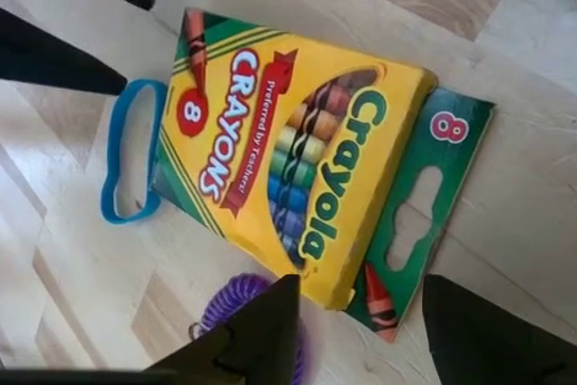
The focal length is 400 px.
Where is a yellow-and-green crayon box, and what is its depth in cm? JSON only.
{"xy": [292, 108], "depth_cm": 12.0}
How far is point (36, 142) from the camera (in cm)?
23.9
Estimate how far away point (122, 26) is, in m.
0.183
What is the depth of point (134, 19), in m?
0.177
